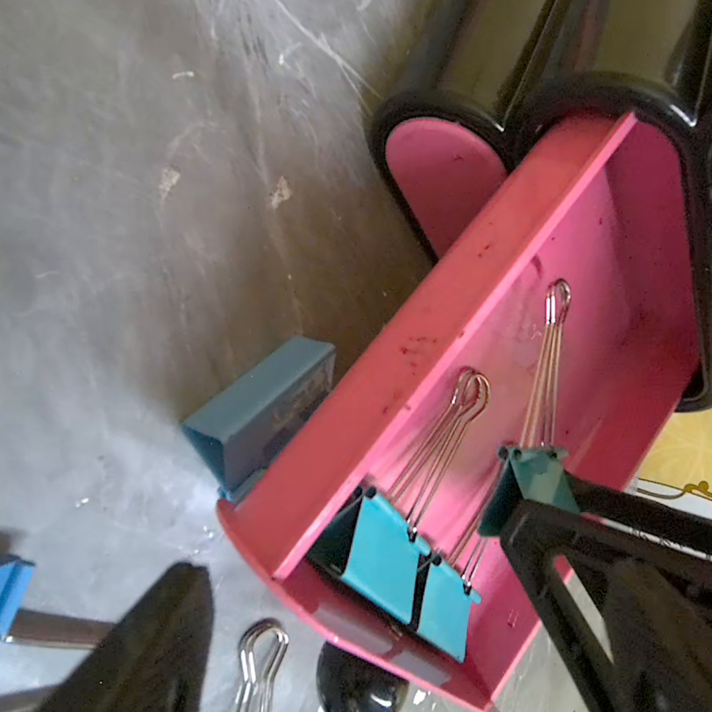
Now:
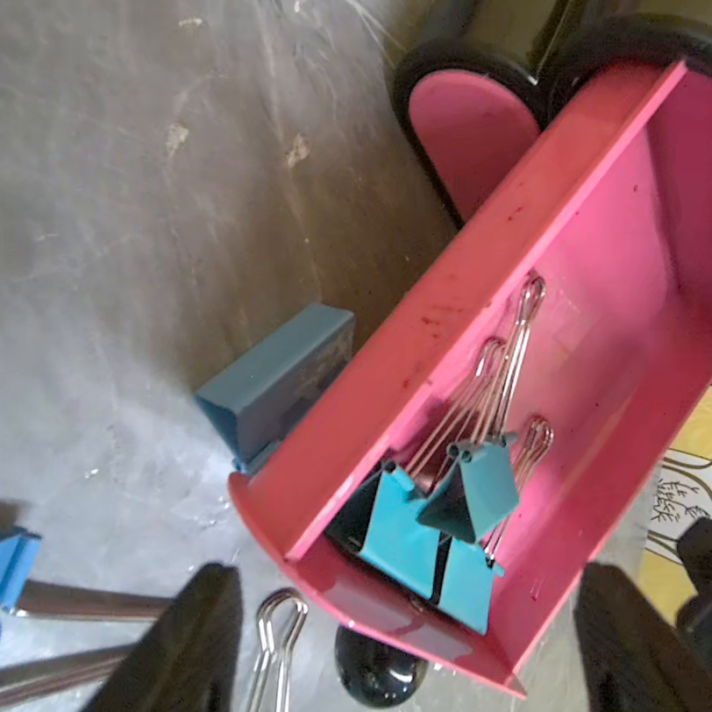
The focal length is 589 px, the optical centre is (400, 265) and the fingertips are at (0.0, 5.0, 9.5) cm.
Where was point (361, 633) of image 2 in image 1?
[344, 651]
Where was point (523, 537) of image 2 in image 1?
[499, 564]
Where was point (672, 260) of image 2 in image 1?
[632, 294]
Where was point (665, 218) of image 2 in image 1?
[623, 255]
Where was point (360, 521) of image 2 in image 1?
[342, 546]
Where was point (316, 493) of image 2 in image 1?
[302, 514]
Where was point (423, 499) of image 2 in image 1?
[403, 524]
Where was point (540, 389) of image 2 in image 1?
[512, 417]
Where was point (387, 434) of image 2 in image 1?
[367, 458]
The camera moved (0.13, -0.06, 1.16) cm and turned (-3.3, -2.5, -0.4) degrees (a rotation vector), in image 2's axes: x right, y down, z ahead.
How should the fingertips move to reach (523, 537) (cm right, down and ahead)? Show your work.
Same point in image 1: (499, 564)
Lens distortion: small, but non-square pixels can throw off triangulation
Estimated depth ≈ 25.9 cm
Right of the camera ≈ 5.5 cm
Down from the camera ≈ 11.2 cm
Offset = (right, down, depth) − fingertips = (5.5, 11.2, 25.9) − (0.0, 5.0, 9.5) = (5.5, 6.2, 16.4) cm
Would the fingertips close on that exact spot? no
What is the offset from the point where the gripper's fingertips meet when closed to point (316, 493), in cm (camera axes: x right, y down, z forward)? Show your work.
Same point in image 1: (302, 514)
Lens distortion: small
Corrected for the turn = (302, 514) rotated by (3.3, 2.5, 0.4) degrees = (329, 473)
Disparity in y = 473 − 493 = -20 px
Pixels from centre = 473 − 265 = 208 px
Depth = (focal length × move down − pixels from centre × move ahead) ÷ disparity = (589 × (-0.06) − 208 × 1.16) ÷ (-20) = (-35.34 − 241.28) ÷ (-20) = -276.62 ÷ (-20) = 13.8 cm
Right of the camera ≈ -2.0 cm
Down from the camera ≈ 5.0 cm
Offset = (right, down, depth) − fingertips = (-2.0, 5.0, 13.8) − (0.0, 5.0, 9.5) = (-2.0, 0.0, 4.3) cm
Would the fingertips close on that exact spot? no
